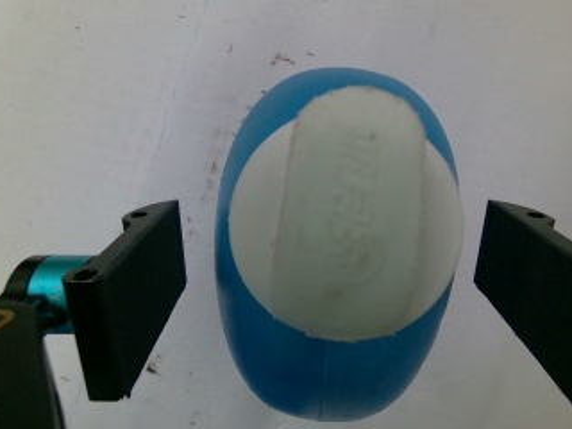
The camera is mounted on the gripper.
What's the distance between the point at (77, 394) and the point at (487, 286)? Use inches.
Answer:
Taking depth into account, the point at (77, 394) and the point at (487, 286) are 10.1 inches apart.
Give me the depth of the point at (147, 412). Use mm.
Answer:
The point at (147, 412) lies at roughly 249 millimeters from the camera.
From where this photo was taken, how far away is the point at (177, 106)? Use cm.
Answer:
From the viewpoint of this photo, the point at (177, 106) is 25.2 centimeters away.
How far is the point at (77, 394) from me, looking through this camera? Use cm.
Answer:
The depth of the point at (77, 394) is 25.3 centimeters.
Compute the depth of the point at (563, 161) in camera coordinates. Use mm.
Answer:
The point at (563, 161) sits 231 millimeters from the camera.
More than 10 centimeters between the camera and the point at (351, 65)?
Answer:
Yes
